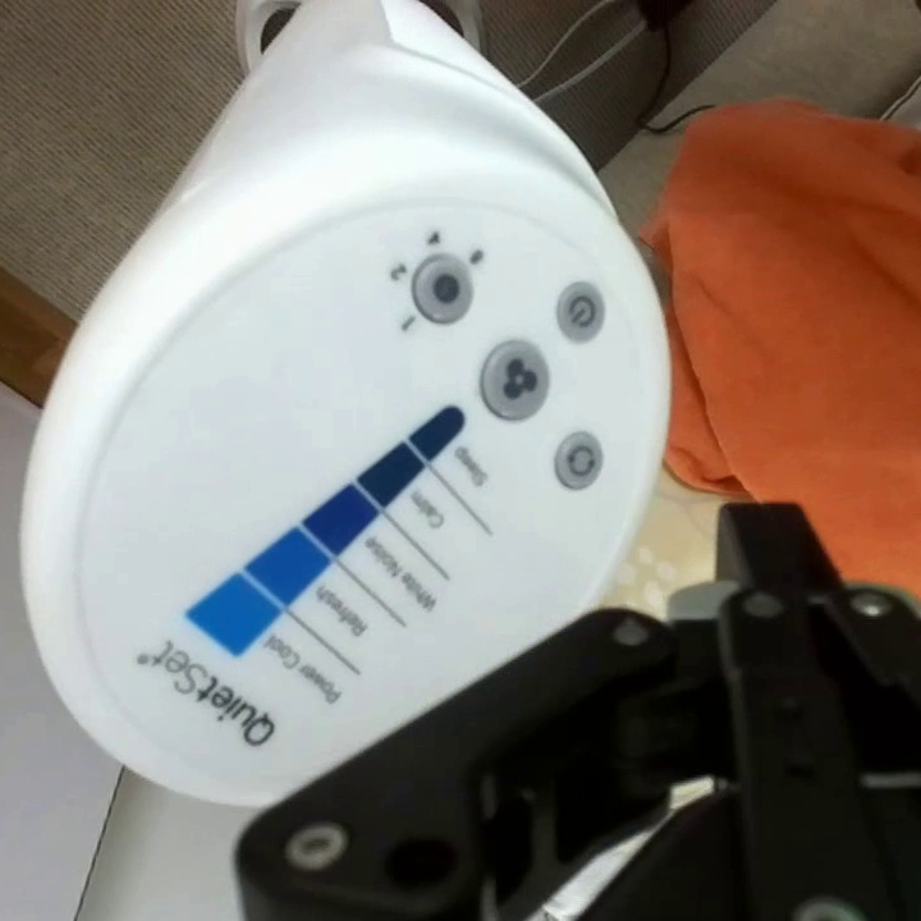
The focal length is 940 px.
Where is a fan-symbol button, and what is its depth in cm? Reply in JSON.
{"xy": [517, 379], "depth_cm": 18.9}
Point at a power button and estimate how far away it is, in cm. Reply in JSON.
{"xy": [581, 310], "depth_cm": 19.6}
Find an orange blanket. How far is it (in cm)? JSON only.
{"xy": [910, 344], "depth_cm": 52.3}
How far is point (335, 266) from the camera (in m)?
0.166
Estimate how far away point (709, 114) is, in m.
0.698
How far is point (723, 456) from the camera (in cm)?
55.9
